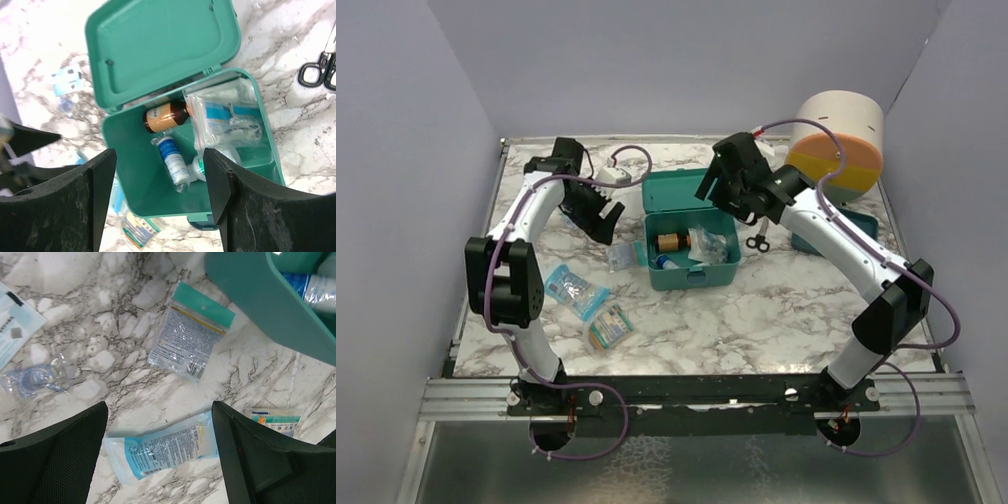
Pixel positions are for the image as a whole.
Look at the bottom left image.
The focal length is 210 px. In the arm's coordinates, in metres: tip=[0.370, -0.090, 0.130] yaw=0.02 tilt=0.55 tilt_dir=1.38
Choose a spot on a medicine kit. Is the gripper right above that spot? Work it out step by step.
Medicine kit: at (252, 284)
Spot straight below the gripper: (151, 365)
Offset right in the picture ≈ 0.071 m
Offset up in the picture ≈ 0.084 m
Picture right, in the arm's axes = (cos(yaw), sin(yaw)) = (cos(0.02), sin(0.02)) = (1.000, 0.020)
Picture up, in the arm's axes = (-sin(yaw), cos(yaw)) = (-0.020, 1.000)
Move = offset right × picture right + offset up × picture up = 0.071 × (1.000, 0.020) + 0.084 × (-0.020, 1.000) = (0.069, 0.085) m
New position = tip + move = (0.370, -0.090) + (0.069, 0.085) = (0.439, -0.005) m
Distance to move = √(0.069² + 0.085²) = 0.109 m
Lined up (within 0.02 m)? 0.109 ≥ 0.02, so no
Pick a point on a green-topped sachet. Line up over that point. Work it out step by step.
Green-topped sachet: at (191, 338)
Spot straight below the gripper: (151, 365)
Offset right in the picture ≈ 0.046 m
Offset up in the picture ≈ 0.033 m
Picture right, in the arm's axes = (cos(yaw), sin(yaw)) = (cos(0.02), sin(0.02)) = (1.000, 0.020)
Picture up, in the arm's axes = (-sin(yaw), cos(yaw)) = (-0.020, 1.000)
Move = offset right × picture right + offset up × picture up = 0.046 × (1.000, 0.020) + 0.033 × (-0.020, 1.000) = (0.045, 0.034) m
New position = tip + move = (0.370, -0.090) + (0.045, 0.034) = (0.415, -0.056) m
Distance to move = √(0.045² + 0.034²) = 0.056 m
Lined up already (within 0.02 m)? 0.056 ≥ 0.02, so no
